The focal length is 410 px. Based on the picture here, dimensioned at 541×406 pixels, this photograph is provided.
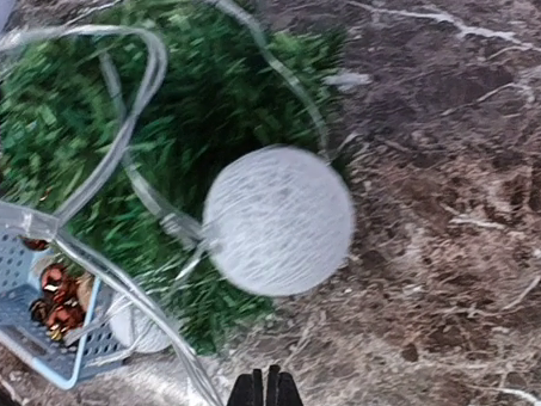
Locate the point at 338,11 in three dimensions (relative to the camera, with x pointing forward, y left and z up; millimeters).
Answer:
(409, -75, 208)

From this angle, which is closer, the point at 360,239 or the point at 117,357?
the point at 360,239

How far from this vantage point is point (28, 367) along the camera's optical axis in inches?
17.95

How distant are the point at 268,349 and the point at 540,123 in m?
0.329

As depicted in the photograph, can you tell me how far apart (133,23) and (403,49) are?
12.50 inches

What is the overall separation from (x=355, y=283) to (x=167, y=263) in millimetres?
234

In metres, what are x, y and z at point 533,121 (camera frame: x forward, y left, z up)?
(0.320, -0.244, 0.073)

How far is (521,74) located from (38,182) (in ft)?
1.312

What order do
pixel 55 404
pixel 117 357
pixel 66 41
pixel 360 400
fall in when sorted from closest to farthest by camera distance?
pixel 66 41, pixel 360 400, pixel 117 357, pixel 55 404

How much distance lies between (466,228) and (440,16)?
0.220 meters

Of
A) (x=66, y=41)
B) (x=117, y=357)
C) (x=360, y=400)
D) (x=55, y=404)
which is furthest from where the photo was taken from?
(x=55, y=404)

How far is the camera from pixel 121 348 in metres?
0.398

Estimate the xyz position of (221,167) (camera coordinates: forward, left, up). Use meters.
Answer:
(0.156, 0.019, 0.013)

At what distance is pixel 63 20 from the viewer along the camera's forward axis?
575 mm

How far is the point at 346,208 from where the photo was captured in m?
0.132

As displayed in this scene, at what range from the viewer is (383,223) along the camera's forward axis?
35.2cm

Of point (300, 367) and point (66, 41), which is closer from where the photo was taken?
point (66, 41)

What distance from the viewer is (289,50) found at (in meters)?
0.163

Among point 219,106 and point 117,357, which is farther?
point 117,357

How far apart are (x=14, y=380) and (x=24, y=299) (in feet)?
0.423

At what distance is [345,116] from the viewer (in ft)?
1.258

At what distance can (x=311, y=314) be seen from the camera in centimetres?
35.7

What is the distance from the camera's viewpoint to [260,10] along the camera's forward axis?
443 mm
